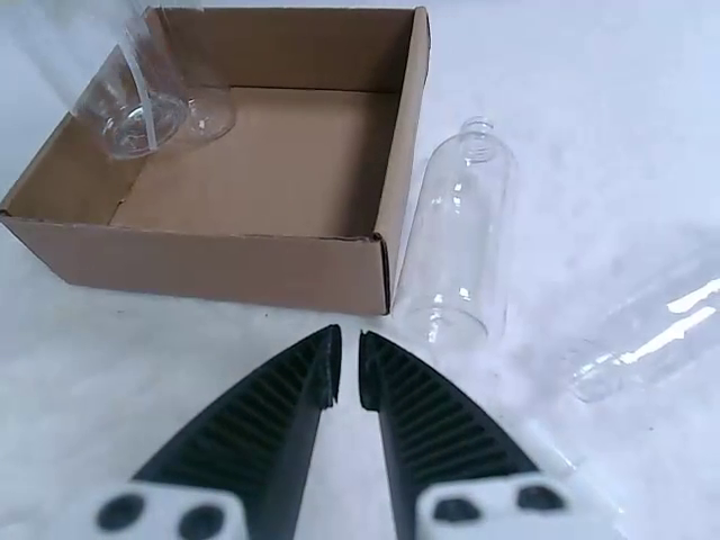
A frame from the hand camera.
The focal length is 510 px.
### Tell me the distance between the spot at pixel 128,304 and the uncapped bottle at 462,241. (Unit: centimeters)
approx 15.6 cm

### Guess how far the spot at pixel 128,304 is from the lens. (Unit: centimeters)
It's roughly 22.9 cm from the lens.

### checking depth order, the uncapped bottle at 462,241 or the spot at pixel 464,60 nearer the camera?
It's the uncapped bottle at 462,241.

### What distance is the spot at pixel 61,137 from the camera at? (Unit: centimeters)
About 22.7 cm.

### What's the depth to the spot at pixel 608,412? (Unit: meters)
That's 0.194 m.

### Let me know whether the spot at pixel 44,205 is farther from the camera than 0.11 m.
yes

